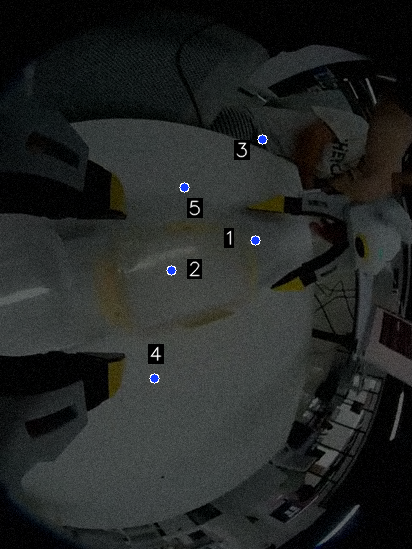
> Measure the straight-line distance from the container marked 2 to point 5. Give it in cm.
10.0cm
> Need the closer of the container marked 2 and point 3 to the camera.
The container marked 2
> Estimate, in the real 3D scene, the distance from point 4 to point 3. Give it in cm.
70.5cm
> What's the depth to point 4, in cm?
19.0cm
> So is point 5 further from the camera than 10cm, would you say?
Yes
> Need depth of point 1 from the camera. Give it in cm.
26.5cm
